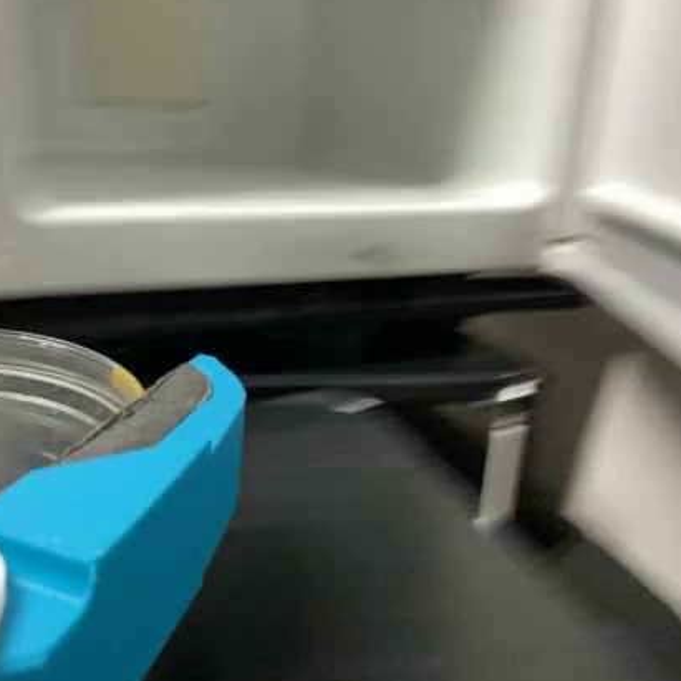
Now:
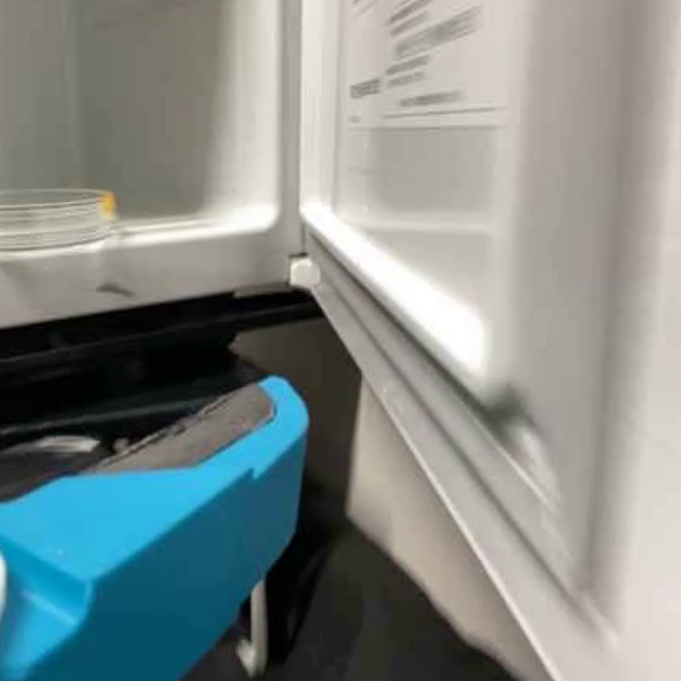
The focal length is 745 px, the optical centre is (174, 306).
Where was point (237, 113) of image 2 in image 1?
[505, 85]
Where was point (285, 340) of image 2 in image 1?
[529, 326]
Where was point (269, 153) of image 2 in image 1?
[540, 129]
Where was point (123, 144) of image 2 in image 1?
[351, 112]
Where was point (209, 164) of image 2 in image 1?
[459, 137]
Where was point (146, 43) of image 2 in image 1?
[396, 9]
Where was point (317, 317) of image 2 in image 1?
[568, 306]
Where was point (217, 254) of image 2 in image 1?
[474, 230]
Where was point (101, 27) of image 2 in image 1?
out of view
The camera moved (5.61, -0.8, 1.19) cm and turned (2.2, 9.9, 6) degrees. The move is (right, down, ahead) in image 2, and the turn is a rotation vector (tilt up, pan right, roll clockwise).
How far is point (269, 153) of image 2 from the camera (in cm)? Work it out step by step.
Same point in image 1: (540, 129)
Lens distortion: small
Corrected for the turn = (540, 129) rotated by (-2.2, -9.9, -6) degrees = (372, 141)
Disparity in x = 372 - 269 = 103 px
Pixels from centre = 372 - 174 = 198 px
Depth = (focal length * move right - pixels from centre * move ahead) / disparity = (745 * 5.61 - 198 * 1.19) / 103 = (4179.45 - 235.62) / 103 = 3943.83 / 103 = 38.3 cm
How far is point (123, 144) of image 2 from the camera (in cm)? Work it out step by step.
Same point in image 1: (351, 112)
Lens distortion: small
Corrected for the turn = (351, 112) rotated by (-2.2, -9.9, -6) degrees = (199, 136)
Disparity in x = 199 - 123 = 76 px
Pixels from centre = 199 - 174 = 25 px
Depth = (focal length * move right - pixels from centre * move ahead) / disparity = (745 * 5.61 - 25 * 1.19) / 76 = (4179.45 - 29.75) / 76 = 4149.7 / 76 = 54.6 cm
